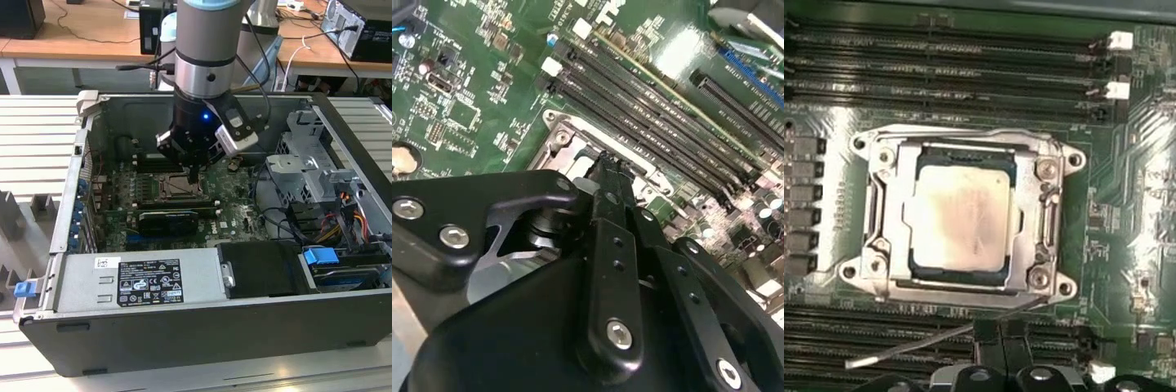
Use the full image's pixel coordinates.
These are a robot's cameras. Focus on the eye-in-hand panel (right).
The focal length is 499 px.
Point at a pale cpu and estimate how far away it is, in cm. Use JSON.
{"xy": [965, 216], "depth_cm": 20.8}
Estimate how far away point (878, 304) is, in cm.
21.5
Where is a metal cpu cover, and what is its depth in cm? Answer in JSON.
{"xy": [888, 208], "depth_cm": 21.0}
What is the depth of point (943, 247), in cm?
20.8
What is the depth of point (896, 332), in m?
0.213
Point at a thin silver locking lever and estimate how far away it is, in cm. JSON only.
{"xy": [912, 348], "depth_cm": 20.9}
